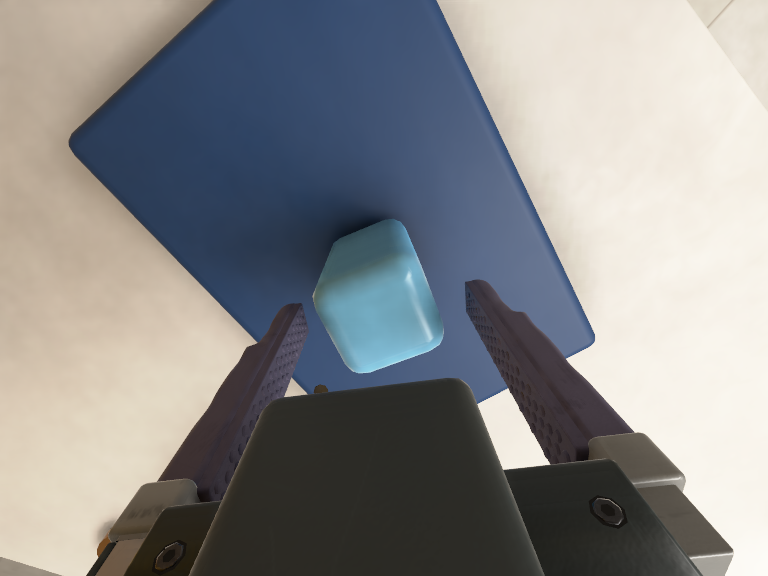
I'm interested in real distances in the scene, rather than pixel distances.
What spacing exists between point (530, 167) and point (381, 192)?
12.5cm

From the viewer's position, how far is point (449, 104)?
0.188m

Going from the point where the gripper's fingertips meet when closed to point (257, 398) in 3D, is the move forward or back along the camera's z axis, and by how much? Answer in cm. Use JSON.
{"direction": "back", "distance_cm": 6.4}

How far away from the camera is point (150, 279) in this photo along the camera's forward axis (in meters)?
0.276

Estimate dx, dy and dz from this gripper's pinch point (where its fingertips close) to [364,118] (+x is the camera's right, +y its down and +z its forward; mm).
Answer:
(-12, -106, 21)

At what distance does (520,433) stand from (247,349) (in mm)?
332

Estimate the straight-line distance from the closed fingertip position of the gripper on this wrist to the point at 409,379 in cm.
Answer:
11.6

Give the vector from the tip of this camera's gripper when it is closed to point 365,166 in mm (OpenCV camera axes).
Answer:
(-12, -83, 31)

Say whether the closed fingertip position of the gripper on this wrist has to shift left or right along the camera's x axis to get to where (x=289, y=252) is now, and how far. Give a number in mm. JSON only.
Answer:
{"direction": "left", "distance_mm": 63}

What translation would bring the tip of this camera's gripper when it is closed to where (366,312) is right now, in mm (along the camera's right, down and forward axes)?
(-8, 1, -31)

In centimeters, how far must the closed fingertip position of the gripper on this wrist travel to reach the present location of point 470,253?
8.6

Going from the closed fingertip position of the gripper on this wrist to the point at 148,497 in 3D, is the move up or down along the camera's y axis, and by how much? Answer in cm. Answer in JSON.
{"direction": "down", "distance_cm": 3.5}

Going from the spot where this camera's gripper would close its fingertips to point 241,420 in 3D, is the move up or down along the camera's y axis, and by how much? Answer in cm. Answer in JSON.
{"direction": "down", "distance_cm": 2.8}

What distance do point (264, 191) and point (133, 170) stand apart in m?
0.076

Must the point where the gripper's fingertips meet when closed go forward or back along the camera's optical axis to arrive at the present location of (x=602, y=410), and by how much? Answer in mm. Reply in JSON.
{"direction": "back", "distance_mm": 89}

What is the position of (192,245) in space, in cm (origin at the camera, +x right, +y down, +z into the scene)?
(-12.4, -2.8, 21.6)

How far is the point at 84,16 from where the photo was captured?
207mm

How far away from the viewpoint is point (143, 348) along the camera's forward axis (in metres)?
0.302

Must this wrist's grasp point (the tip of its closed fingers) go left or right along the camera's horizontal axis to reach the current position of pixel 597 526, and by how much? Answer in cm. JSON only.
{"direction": "right", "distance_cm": 3.0}

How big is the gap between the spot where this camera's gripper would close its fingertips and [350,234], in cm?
5.9
